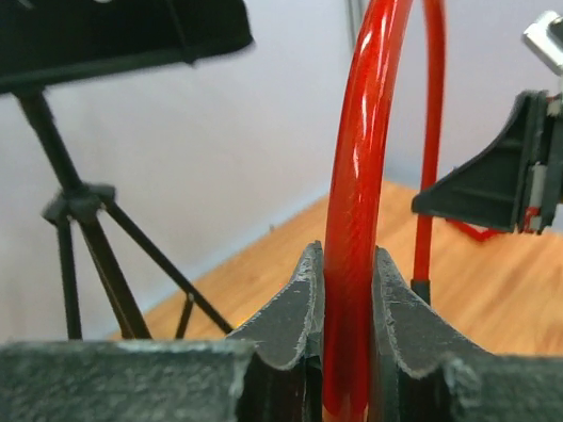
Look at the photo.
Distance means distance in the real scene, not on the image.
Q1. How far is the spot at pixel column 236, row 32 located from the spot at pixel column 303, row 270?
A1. Best guess: 0.353 m.

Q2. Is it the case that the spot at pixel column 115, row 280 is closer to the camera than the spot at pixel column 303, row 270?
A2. No

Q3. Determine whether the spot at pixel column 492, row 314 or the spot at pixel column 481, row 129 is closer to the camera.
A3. The spot at pixel column 492, row 314 is closer to the camera.

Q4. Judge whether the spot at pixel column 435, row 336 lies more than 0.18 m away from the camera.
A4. No

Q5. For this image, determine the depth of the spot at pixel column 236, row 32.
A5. Estimated at 0.426 m.

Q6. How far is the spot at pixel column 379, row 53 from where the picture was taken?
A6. Depth: 0.112 m.

